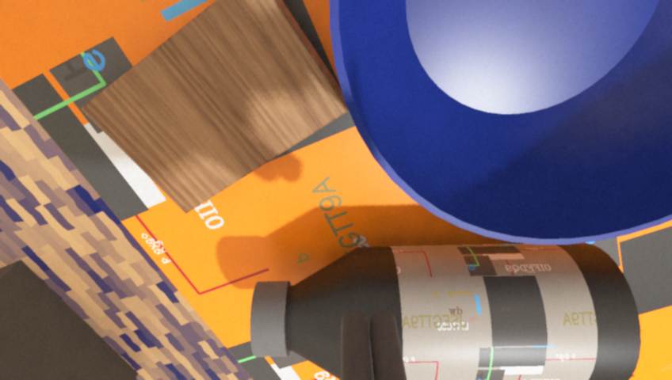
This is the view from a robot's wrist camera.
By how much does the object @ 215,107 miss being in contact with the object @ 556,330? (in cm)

3.9 cm.

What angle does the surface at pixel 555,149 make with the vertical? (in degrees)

36 deg.

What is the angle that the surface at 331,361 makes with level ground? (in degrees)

30 deg.

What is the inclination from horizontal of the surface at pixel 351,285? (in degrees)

72 deg.

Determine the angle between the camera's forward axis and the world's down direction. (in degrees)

29 deg.

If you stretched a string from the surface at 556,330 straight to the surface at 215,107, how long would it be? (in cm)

14.2 cm.

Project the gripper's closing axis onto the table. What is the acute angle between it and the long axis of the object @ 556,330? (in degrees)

2 deg.

